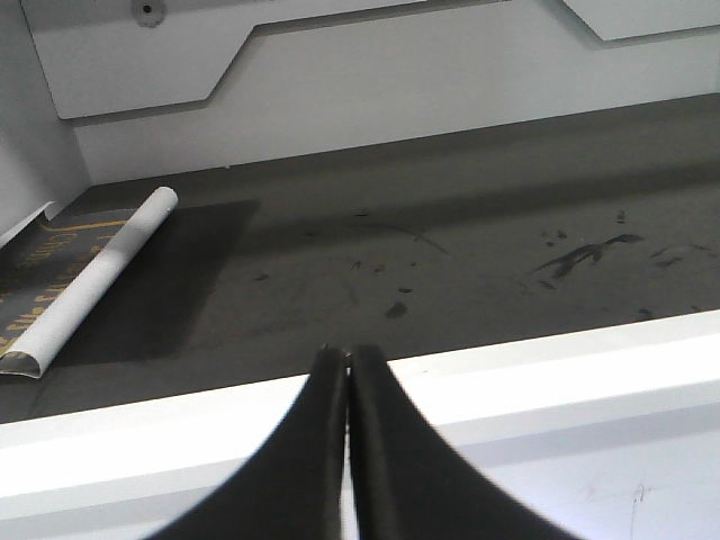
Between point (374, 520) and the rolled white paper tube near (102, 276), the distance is 22.3 in.
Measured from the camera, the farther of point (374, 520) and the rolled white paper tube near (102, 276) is the rolled white paper tube near (102, 276).
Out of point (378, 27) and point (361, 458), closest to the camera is point (361, 458).
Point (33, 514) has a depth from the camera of 13.3 in.
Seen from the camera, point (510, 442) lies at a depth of 13.9 in.
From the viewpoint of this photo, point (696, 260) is 19.6 in away.
